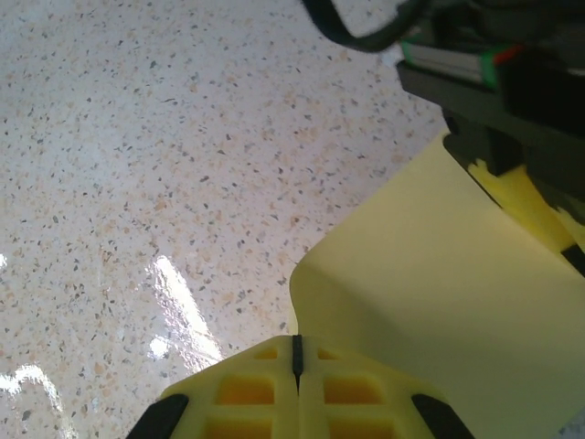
The front-to-back separation from point (x=371, y=315) back to point (x=43, y=387) is 1.1 inches.
In camera coordinates, point (x=29, y=289) has a depth of 6.8 inches.
The range from the camera to point (x=50, y=314) is 6.6 inches.
The estimated distance from point (x=50, y=314) to point (x=371, y=315) is 5.8 inches.
Along the camera's viewing axis, point (x=345, y=173) is 5.8 inches out.
The z-distance from the camera to point (x=2, y=135) is 7.9 inches.
The camera's distance to point (x=460, y=263) comes out to 5.1 inches.
The direct distance between point (x=43, y=387) and point (x=2, y=135) works out to 5.5 inches.
